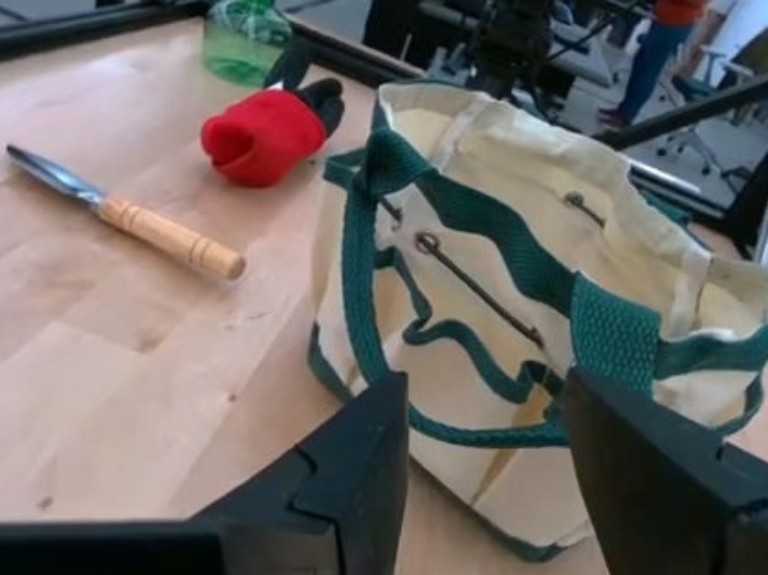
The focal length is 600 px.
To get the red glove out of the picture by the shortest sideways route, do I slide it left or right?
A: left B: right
A: left
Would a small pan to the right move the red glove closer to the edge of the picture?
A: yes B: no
A: yes
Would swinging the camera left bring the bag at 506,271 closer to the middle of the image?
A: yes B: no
B: no
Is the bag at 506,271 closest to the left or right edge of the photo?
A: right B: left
A: right
